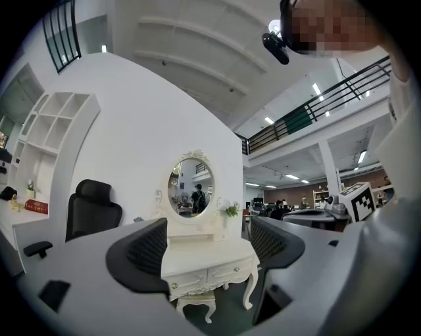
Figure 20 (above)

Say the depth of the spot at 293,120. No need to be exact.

8 feet.

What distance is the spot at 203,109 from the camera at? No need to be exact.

4 feet.

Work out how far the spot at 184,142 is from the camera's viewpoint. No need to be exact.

3 feet.

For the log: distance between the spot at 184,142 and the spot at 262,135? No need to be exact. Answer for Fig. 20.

11 feet.

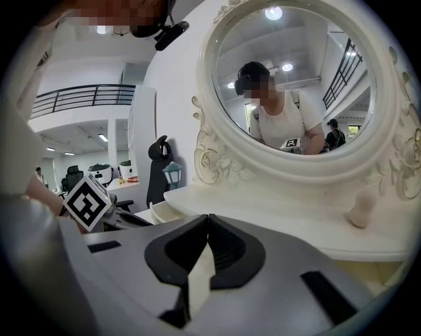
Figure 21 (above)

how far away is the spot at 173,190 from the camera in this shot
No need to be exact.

1 foot.

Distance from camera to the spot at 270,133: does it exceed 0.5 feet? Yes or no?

Yes.

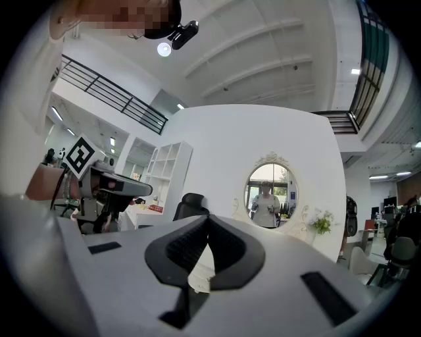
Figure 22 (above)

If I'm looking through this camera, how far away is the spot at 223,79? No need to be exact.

13 feet.

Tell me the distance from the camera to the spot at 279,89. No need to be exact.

10 feet.

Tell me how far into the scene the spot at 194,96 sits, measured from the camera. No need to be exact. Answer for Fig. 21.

1 foot.

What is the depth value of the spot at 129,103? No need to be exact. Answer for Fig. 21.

8 feet.

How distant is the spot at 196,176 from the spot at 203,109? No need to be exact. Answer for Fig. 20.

3 feet.

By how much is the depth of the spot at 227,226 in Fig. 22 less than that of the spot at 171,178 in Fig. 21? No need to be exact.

1 foot.

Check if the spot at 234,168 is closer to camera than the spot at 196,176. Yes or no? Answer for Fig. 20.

No.

